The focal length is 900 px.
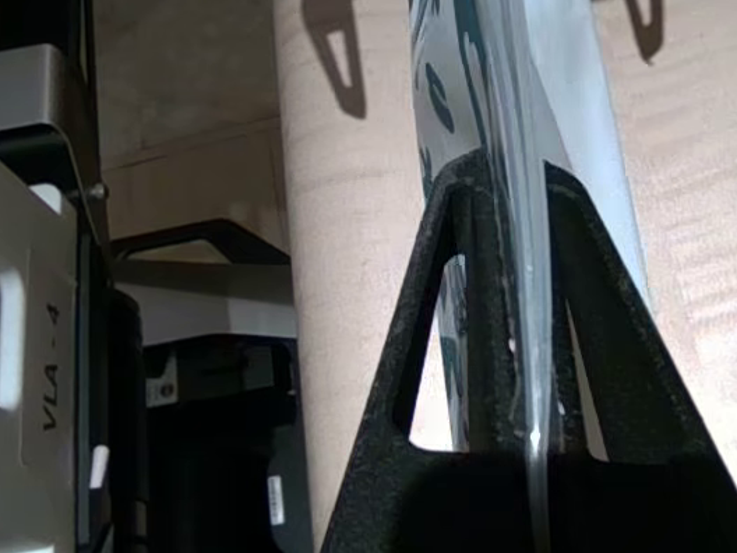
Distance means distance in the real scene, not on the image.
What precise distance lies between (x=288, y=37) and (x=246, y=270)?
1.882ft

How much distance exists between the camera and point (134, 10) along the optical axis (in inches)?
56.66

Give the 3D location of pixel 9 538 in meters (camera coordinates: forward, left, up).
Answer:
(0.377, 0.143, -0.104)

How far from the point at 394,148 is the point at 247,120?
1.011m

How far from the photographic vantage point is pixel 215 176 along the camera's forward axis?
128.2 cm

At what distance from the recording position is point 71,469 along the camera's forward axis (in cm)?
43.0

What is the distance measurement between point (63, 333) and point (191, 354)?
0.473 meters

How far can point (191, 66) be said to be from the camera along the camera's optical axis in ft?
4.491

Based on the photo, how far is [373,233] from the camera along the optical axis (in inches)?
12.42

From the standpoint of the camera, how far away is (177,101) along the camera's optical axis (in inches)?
53.13

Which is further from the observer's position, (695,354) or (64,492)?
(64,492)

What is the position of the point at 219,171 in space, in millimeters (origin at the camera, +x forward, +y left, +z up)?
(1283, 208, 152)

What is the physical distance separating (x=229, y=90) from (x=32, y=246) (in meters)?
0.943

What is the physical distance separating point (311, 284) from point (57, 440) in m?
0.169

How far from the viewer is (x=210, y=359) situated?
36.00 inches

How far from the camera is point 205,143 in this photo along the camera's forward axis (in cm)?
130.8

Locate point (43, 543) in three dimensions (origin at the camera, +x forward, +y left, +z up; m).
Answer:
(0.396, 0.136, -0.112)

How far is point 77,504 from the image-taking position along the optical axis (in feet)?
1.406

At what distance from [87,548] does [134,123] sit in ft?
3.327
